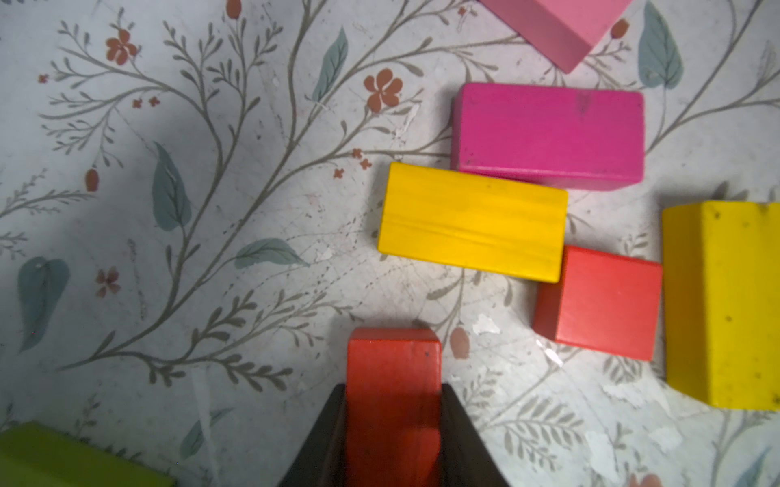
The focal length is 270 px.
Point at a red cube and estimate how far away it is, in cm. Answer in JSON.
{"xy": [599, 303], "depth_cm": 8.5}
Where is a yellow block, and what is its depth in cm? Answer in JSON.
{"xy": [472, 220], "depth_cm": 8.7}
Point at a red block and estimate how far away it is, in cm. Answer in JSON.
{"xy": [392, 359], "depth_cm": 8.3}
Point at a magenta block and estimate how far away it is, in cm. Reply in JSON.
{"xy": [549, 134], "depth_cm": 8.9}
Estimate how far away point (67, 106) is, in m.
0.11
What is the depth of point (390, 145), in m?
0.10
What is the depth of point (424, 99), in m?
0.10
